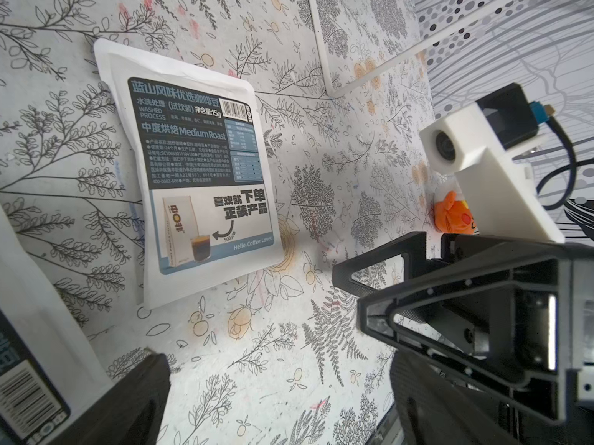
Side of the small orange toy @ x=454, y=215 with respect to the end effector: left or right?
Right
how far till the fingertips are even with the small orange toy @ x=454, y=215
0.303 m
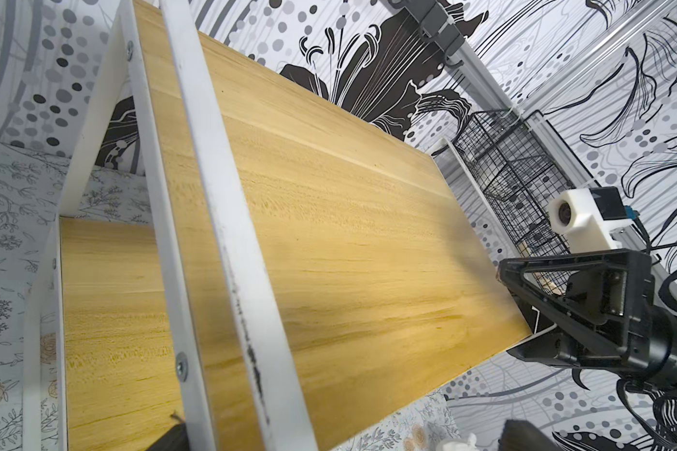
Side of the white frame rail @ x=227, y=260 with respect to the end effector: left or right?
Left
how far till the fingertips are even with the white frame rail @ x=227, y=260
0.010 m
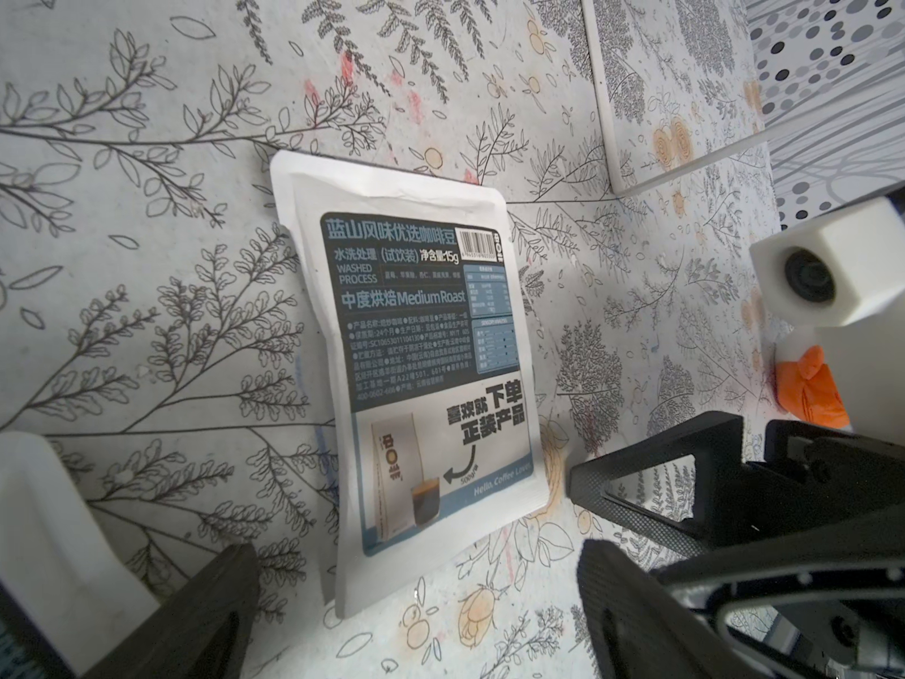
how far till the fingertips are even with the blue-grey pouch @ x=426, y=364
0.045 m
